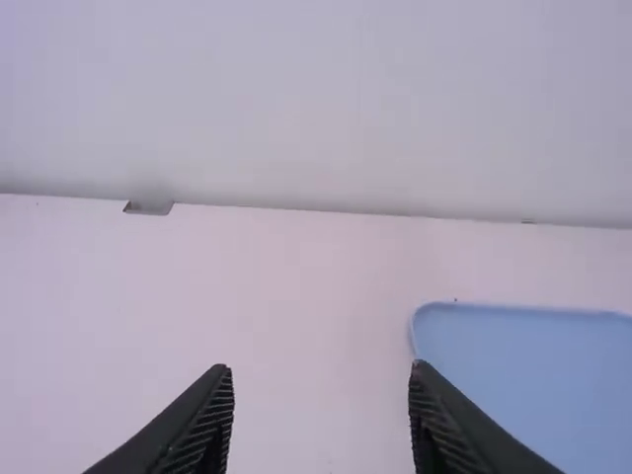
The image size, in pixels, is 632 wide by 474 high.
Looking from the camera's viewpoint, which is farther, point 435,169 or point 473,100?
point 435,169

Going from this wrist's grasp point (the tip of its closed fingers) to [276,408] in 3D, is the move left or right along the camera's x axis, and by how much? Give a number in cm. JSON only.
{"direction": "left", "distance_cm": 3.7}

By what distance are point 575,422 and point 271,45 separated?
492 mm

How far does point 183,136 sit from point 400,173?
30.4 cm

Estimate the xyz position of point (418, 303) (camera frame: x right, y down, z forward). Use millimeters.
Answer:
(116, 71, 444)

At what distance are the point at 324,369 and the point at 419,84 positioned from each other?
350mm

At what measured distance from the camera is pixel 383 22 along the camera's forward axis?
0.43 meters

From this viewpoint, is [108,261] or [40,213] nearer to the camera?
[108,261]

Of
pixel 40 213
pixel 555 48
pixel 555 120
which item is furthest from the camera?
pixel 40 213

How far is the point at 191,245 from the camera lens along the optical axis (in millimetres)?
497

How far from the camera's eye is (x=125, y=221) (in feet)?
1.73

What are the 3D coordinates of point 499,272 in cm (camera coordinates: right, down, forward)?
(23.3, 3.9, 49.4)

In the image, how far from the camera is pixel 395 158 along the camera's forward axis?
1.756ft

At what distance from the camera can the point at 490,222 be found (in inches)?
22.72

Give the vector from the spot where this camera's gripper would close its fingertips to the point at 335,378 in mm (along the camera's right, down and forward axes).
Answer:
(16, 95, 271)

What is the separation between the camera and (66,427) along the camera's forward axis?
1.039 ft

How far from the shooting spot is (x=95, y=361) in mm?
362

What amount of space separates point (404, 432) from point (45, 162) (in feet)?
1.93

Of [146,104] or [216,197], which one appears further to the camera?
[216,197]

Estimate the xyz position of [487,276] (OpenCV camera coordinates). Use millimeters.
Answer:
(214, 44, 486)

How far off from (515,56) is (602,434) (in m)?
0.40

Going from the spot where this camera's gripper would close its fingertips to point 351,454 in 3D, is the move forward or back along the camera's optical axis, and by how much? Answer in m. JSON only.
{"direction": "forward", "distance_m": 0.219}

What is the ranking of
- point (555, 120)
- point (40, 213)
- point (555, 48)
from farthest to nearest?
point (40, 213)
point (555, 120)
point (555, 48)

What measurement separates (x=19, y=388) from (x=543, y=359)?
19.55 inches

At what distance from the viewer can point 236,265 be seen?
18.70 inches

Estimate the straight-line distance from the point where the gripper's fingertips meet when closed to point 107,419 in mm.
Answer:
312

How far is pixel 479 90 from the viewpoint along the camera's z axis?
472mm
